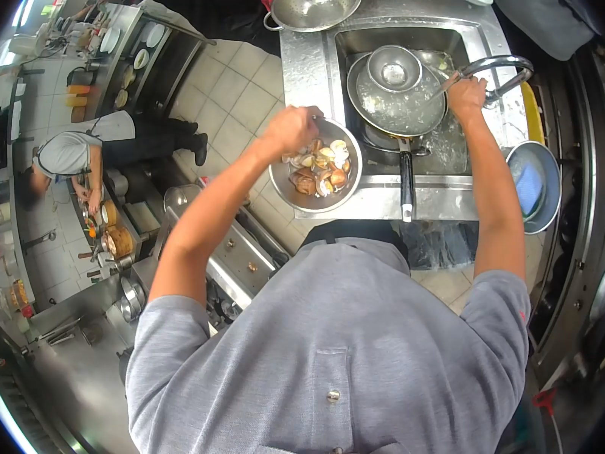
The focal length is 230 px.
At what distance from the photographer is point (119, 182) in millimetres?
1443

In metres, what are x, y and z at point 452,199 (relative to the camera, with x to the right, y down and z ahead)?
(0.361, -0.064, 0.473)

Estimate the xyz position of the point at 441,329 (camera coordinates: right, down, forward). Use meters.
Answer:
(0.176, 0.131, 0.236)

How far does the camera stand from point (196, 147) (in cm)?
171.6

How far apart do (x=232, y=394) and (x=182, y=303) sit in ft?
0.41

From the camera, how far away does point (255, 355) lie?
0.710ft

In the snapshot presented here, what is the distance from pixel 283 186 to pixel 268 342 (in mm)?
402

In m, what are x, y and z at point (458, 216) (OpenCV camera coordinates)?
(0.382, -0.025, 0.478)

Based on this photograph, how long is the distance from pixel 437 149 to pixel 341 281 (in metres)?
0.52

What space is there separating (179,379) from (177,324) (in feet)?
0.22

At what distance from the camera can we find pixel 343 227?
1.18m

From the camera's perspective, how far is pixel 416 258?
88.5 cm

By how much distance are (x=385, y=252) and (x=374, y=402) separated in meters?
0.43

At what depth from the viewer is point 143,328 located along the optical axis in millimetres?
205

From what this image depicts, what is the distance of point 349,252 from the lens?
470mm

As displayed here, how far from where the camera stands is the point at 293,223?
1627mm

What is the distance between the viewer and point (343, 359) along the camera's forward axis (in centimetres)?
21.1
